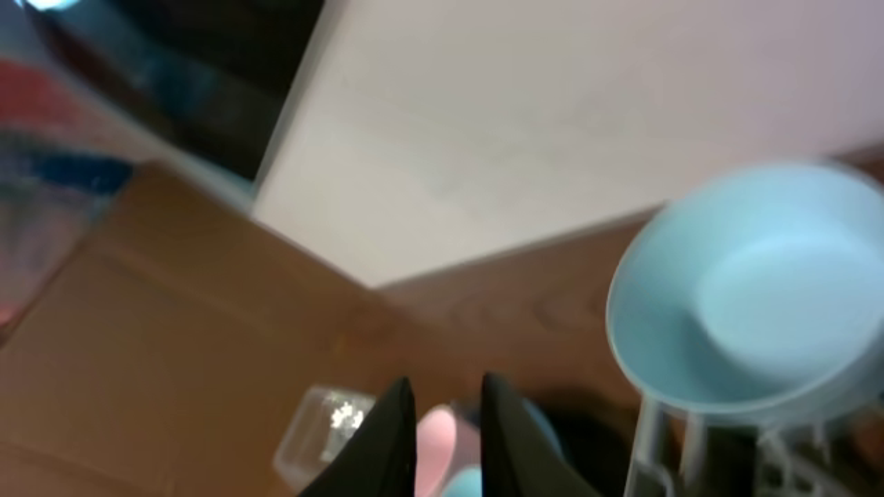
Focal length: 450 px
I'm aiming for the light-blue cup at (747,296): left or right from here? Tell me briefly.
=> From what I can see, right.
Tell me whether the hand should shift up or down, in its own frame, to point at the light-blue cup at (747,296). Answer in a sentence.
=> Go down.
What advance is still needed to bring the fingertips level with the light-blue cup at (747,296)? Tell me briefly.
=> 12.2 cm.
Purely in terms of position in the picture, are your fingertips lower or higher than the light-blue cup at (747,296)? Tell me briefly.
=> In the picture, the fingertips appear lower than the light-blue cup at (747,296).
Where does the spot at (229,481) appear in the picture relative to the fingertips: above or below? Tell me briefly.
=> In the picture, the spot at (229,481) is below the fingertips.
